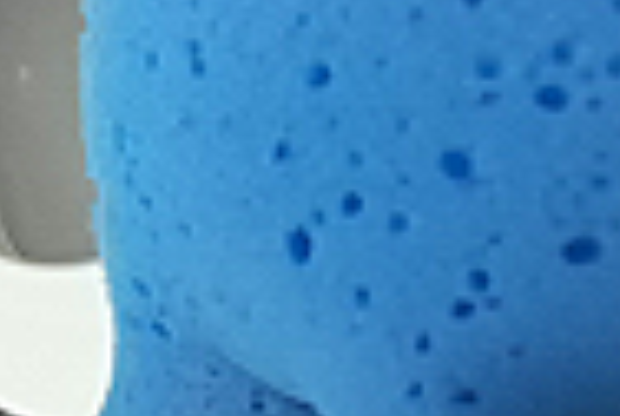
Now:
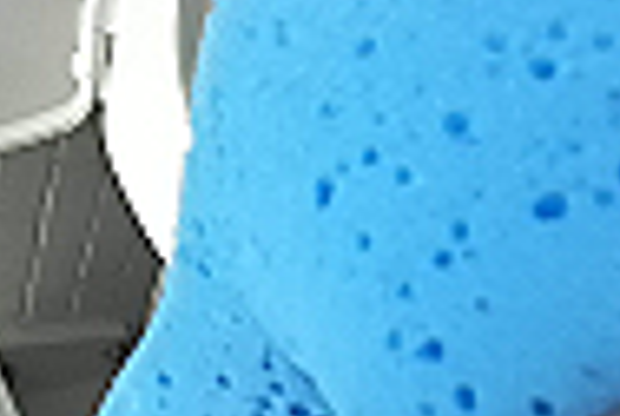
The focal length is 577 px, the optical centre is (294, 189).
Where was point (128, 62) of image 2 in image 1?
out of view
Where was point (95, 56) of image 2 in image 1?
out of view
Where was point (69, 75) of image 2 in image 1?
out of view
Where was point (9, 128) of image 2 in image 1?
out of view
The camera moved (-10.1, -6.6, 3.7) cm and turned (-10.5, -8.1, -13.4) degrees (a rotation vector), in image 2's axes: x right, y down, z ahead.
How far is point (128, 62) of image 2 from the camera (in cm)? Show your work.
In image 1: out of view, so can't triangulate
Depth ~ 41.0 cm
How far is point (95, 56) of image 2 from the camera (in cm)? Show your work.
In image 1: out of view, so can't triangulate
Depth ~ 42.5 cm
